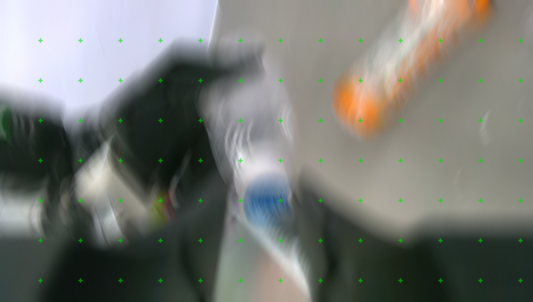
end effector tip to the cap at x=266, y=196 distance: 11 millimetres
